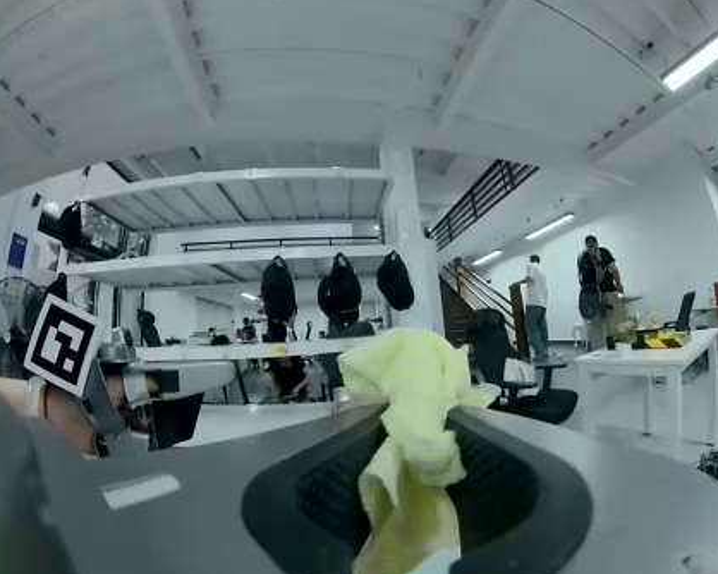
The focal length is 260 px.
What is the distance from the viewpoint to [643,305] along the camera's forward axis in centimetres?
227.1

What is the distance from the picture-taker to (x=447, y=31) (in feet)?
4.159

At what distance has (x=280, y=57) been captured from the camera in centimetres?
154.5

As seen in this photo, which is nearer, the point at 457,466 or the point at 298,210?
the point at 457,466

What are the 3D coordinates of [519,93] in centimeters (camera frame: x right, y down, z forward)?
(136.0, -177.1, 168.3)

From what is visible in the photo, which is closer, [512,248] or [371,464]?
[371,464]

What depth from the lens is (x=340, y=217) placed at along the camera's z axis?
1.908 meters

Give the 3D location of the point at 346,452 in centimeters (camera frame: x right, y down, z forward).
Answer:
(-0.6, 5.3, 7.8)

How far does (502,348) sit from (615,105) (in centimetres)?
276.9

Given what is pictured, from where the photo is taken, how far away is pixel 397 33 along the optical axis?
1.338 metres

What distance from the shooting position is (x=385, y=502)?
85 millimetres

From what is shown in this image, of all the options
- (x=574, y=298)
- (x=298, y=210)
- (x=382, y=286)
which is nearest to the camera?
(x=382, y=286)

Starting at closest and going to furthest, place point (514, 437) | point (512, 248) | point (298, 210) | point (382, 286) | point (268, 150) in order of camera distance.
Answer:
point (514, 437), point (382, 286), point (298, 210), point (268, 150), point (512, 248)

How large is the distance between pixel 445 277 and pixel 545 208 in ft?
9.458

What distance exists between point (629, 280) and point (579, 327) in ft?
3.743

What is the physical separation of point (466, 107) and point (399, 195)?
156.6 centimetres

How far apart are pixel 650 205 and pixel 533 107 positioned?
247.3cm

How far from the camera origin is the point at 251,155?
100.71 inches

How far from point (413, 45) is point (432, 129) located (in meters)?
0.790

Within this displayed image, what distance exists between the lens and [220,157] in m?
2.524

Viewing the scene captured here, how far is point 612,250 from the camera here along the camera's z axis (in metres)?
2.763

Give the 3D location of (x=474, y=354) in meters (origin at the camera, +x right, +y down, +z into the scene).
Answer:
(0.783, 0.483, 1.643)

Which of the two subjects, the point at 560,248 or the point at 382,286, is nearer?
the point at 382,286
